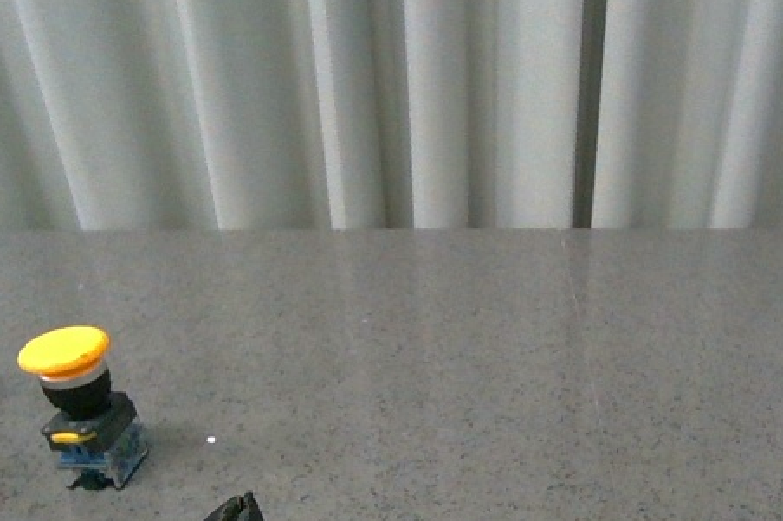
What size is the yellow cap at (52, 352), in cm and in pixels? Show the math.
True size ≈ 3.8 cm
Edge pixels: (19, 352), (104, 352)
Size in pixels = 104 - 19 = 85 px
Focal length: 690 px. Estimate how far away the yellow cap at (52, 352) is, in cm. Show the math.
Depth = focal length * true size / size in pixels = 690 * 3.8 / 85 = 30.8 cm
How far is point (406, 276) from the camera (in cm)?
57.4
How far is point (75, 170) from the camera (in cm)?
67.0
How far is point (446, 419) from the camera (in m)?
0.393
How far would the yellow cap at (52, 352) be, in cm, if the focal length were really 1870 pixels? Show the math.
Depth = focal length * true size / size in pixels = 1870 * 3.8 / 85 = 83.6 cm
